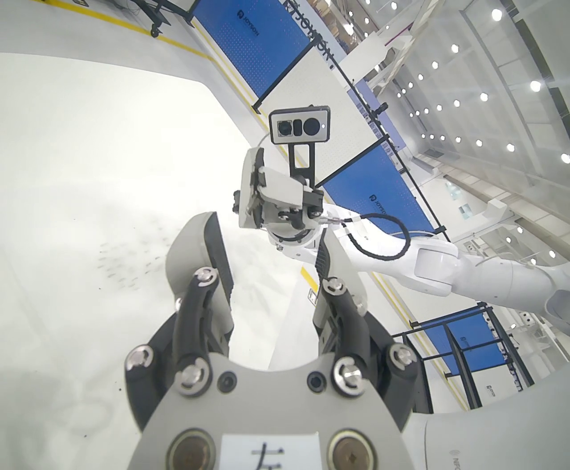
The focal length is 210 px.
Query: Give me the depth of the surface at (103, 151). Report lengths in inches.
Result: approximately 11.4 in
Query: Give me the depth of the surface at (447, 144). Report lengths in inches.
Result: approximately 221.4 in
Query: Give me the depth of the surface at (202, 88). Report lengths in inches.
Result: approximately 23.7 in
Query: Give me the depth of the surface at (345, 82). Report lengths in inches.
Result: approximately 105.4 in
Query: Give me the depth of the surface at (79, 321). Report lengths in inches.
Result: approximately 7.7 in
Query: Give me the depth of the surface at (290, 70). Report lengths in inches.
Result: approximately 104.5 in
Query: Need depth of the surface at (125, 87) from the camera. Report lengths in inches.
Result: approximately 14.7 in
Query: how far away is the surface at (79, 321) from the surface at (345, 82)
Report lengths in inches.
Result: approximately 133.9 in
